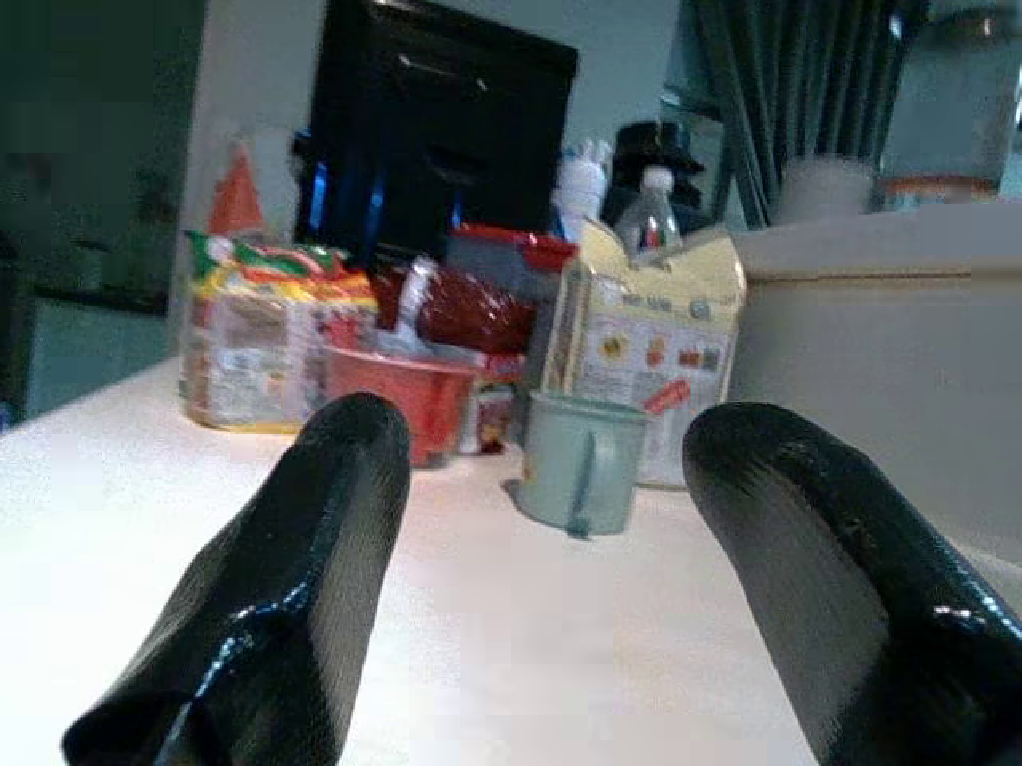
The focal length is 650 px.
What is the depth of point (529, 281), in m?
0.665
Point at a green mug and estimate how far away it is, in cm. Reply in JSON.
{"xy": [583, 442], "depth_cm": 40.9}
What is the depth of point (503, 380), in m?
0.597
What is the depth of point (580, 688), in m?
0.219
